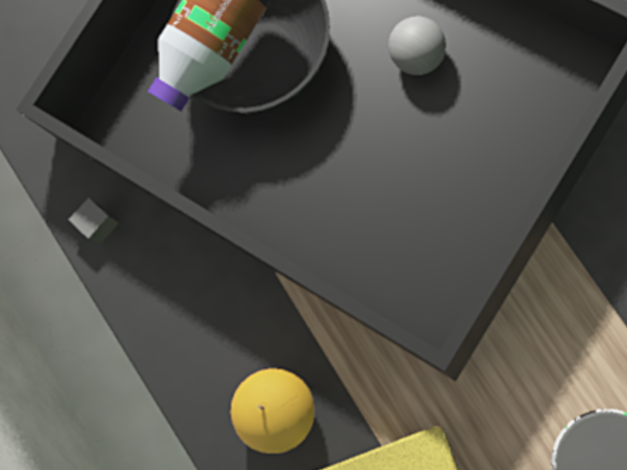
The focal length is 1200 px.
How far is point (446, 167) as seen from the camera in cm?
94.4

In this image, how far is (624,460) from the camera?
28.47 inches

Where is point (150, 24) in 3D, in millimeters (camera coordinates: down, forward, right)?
(-180, 1030, -139)

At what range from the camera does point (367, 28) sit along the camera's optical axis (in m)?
0.98

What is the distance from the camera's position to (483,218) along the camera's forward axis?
0.93 metres

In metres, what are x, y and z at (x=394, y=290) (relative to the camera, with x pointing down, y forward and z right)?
(0.043, 0.932, 0.063)

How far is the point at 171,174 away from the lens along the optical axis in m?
0.99

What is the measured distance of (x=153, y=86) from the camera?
0.93 metres

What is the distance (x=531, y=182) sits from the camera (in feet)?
3.04

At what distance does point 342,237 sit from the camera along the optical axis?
0.95 metres

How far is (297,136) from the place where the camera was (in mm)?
978

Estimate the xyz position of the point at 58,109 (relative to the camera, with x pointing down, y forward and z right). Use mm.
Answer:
(-103, 990, -209)
